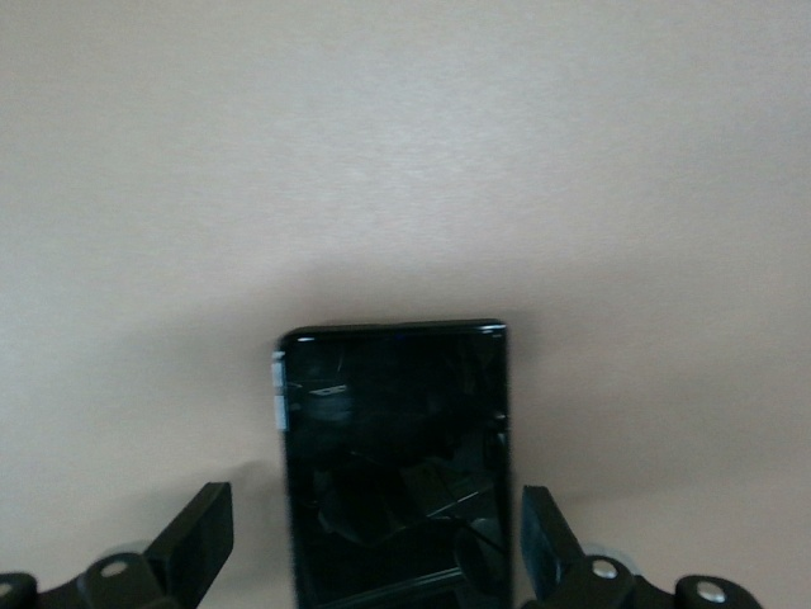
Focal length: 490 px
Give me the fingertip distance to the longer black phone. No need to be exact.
25mm.
